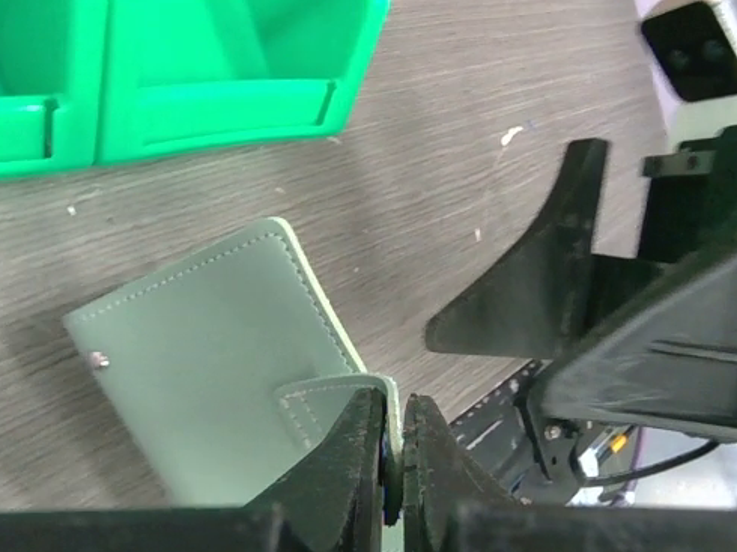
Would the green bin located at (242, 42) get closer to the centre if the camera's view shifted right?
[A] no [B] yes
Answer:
A
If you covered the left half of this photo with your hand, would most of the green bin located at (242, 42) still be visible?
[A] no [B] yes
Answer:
A
